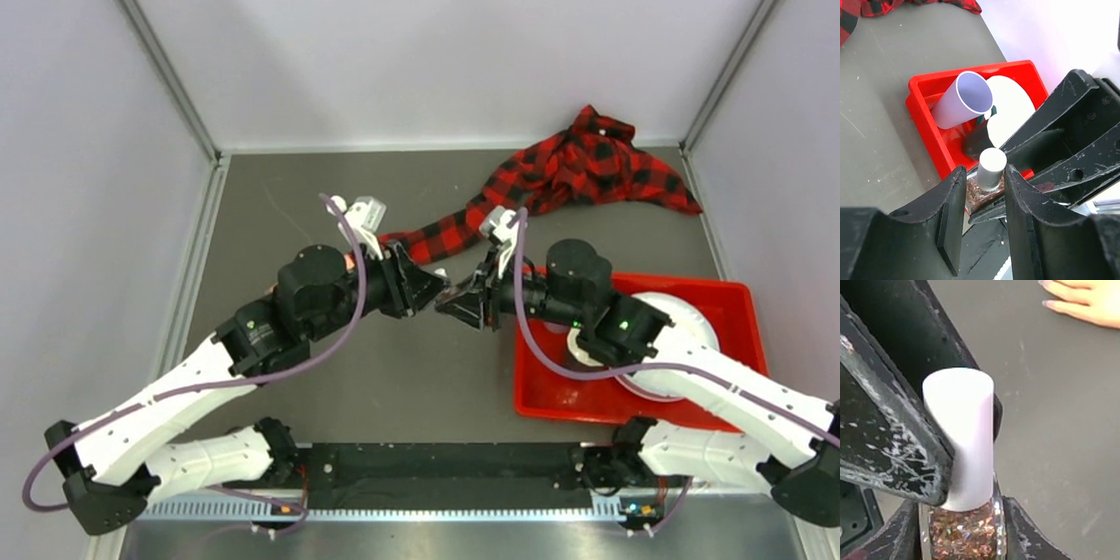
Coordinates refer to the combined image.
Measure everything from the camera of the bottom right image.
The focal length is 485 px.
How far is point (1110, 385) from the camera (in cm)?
47.1
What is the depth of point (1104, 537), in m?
0.409
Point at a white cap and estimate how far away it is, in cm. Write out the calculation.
Pixel: (959, 436)
Edges: (958, 368), (958, 511)
Size in the image = 511 - 368 = 143 px
Actual size ~ 3.4 cm
Distance from the camera = focal length * actual size / size in the image = 485 * 3.4 / 143 = 11.5 cm
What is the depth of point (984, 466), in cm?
11.5
